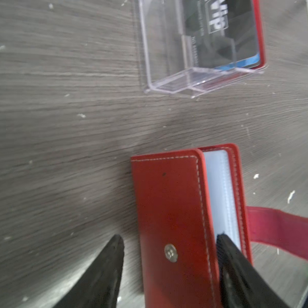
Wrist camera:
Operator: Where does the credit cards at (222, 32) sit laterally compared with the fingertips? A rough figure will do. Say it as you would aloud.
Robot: right five centimetres
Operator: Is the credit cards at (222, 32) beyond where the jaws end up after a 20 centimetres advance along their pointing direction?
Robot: no
